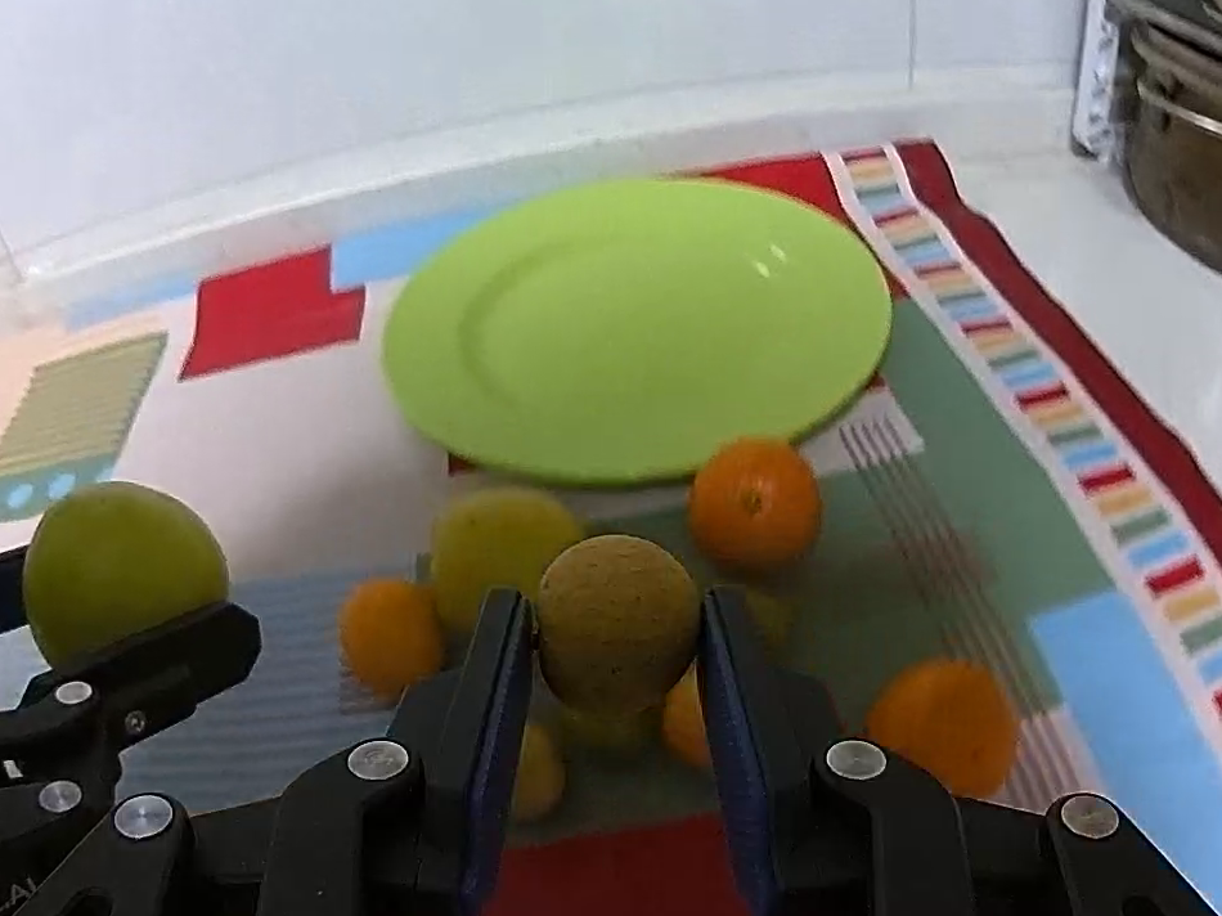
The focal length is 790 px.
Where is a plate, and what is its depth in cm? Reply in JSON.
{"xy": [605, 332], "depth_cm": 34.9}
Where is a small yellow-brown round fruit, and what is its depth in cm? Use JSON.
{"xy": [120, 558], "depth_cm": 13.7}
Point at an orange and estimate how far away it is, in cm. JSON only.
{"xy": [940, 715], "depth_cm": 16.7}
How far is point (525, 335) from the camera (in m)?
0.353
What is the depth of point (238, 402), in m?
0.351
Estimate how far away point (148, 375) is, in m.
0.378
